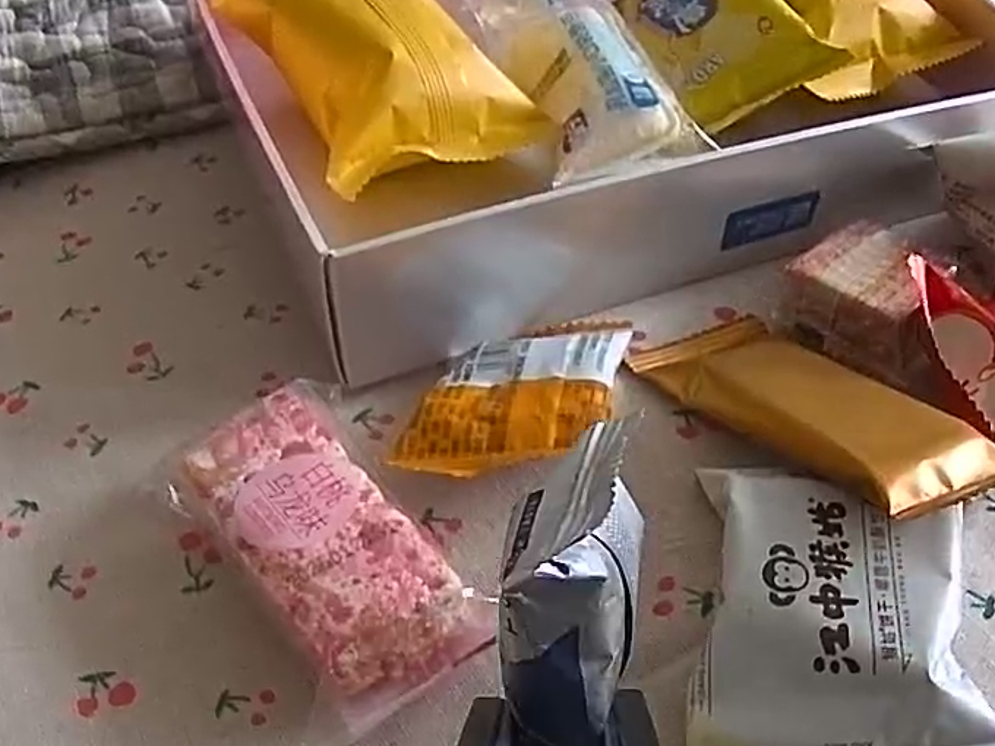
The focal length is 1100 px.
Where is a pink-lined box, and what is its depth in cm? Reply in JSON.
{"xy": [568, 283], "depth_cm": 28.3}
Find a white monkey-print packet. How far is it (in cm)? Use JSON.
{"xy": [839, 619], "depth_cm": 20.2}
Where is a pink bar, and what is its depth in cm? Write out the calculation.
Position in the image: (319, 546)
Edge pixels: (264, 601), (394, 504)
Span in pixels = sqrt((394 - 264)^2 + (601 - 504)^2) = 162 px
Physical span ≈ 3.3 cm
Distance from the camera = focal length * physical span / span in pixels = 1100 * 3.3 / 162 = 22.4 cm
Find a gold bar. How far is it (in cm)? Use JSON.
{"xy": [831, 429], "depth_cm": 23.2}
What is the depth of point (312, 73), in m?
0.319
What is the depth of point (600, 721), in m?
0.125
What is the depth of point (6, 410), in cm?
28.1
